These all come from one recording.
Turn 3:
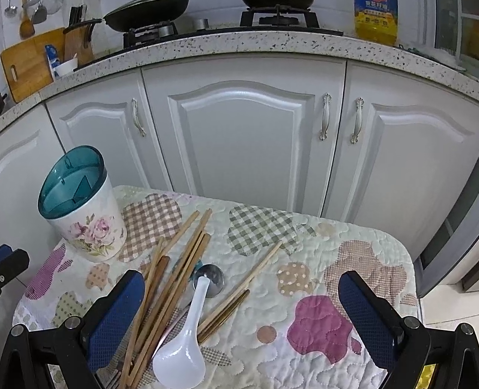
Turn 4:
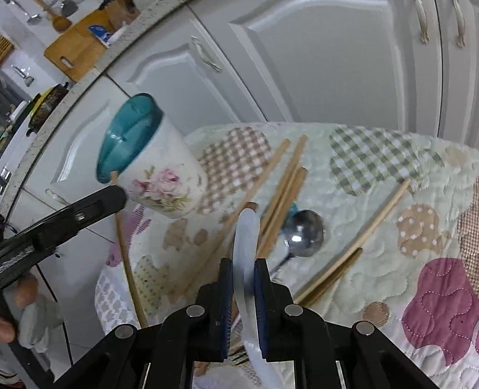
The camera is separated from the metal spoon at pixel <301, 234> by 187 mm.
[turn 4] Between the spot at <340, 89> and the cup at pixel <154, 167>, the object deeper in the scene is the spot at <340, 89>.
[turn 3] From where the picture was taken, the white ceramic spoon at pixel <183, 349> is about 184 mm away.
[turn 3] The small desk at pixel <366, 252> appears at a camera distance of 279 mm.
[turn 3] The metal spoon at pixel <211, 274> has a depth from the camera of 259 mm.
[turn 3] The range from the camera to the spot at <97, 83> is 472 mm.
